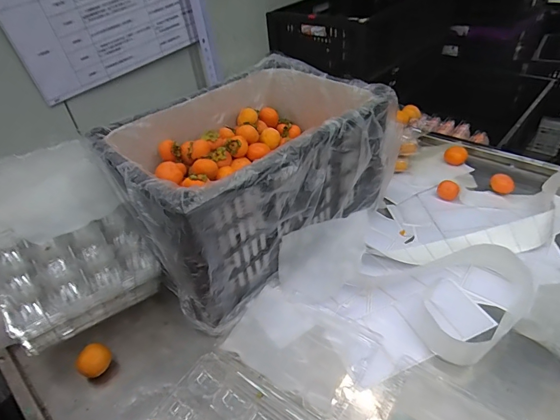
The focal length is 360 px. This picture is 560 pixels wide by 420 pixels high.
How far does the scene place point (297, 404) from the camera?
0.518 metres

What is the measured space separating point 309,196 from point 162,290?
13.58 inches

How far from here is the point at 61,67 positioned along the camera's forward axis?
86.7cm

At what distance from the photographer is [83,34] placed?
2.891 ft

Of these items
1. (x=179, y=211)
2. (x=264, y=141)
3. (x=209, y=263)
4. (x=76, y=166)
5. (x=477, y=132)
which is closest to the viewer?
(x=179, y=211)

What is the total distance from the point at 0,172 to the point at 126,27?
0.523m

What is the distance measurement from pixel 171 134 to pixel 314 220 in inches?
13.96

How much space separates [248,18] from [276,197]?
95.5 centimetres

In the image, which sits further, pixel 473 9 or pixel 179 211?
pixel 473 9

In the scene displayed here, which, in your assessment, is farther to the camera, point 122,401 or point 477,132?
point 477,132

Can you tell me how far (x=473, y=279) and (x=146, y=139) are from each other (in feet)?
2.277

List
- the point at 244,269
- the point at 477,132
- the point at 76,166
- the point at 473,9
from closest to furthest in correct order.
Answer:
the point at 244,269, the point at 76,166, the point at 477,132, the point at 473,9

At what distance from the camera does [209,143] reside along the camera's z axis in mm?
765

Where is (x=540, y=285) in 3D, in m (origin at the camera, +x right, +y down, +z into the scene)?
(0.470, 0.136, 0.665)

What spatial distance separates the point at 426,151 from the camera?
40.35 inches

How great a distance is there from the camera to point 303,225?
716 millimetres

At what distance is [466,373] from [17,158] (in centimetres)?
88.1

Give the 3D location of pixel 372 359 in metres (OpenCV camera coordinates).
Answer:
(0.144, 0.234, 0.571)

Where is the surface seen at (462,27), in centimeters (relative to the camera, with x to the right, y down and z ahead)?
(78.0, -78.4, 156.8)

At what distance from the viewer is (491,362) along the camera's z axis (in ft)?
1.869

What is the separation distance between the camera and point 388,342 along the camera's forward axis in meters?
0.593

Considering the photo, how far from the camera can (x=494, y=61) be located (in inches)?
62.46

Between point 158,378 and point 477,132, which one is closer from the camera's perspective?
point 158,378
